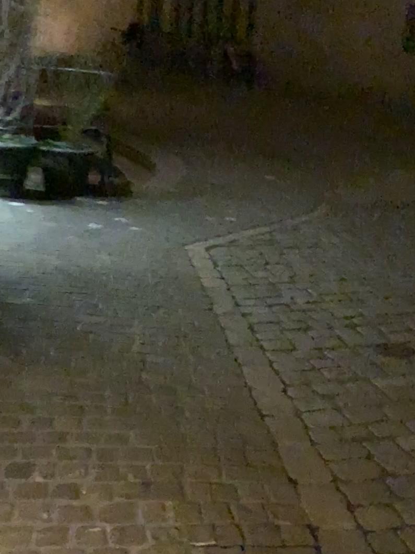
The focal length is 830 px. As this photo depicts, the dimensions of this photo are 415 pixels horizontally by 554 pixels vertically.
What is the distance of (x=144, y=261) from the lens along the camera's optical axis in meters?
4.87

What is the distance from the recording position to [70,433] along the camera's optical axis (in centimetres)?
271

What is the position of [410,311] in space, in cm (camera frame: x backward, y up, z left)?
(-431, -18, -107)

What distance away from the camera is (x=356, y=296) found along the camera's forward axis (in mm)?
4577

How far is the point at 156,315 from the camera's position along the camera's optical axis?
398 centimetres

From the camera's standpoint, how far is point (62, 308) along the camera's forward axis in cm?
391

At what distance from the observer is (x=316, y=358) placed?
11.8 ft

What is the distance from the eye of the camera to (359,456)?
8.97ft

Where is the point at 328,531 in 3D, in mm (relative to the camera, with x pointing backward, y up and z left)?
(-2284, -718, -342)

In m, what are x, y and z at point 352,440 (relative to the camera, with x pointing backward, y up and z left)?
(-2.84, -0.57, -0.51)

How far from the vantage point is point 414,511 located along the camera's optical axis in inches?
95.0

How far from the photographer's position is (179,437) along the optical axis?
2.77m
